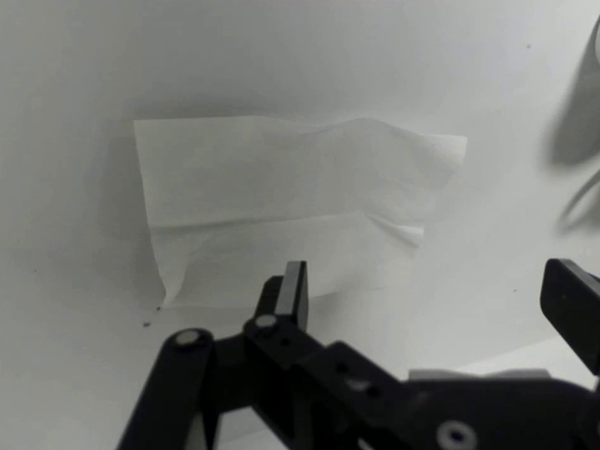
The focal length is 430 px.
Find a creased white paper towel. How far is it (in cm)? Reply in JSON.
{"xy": [275, 192], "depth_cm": 28.3}
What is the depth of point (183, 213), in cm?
26.9
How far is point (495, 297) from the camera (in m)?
0.511
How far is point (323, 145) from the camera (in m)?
0.272
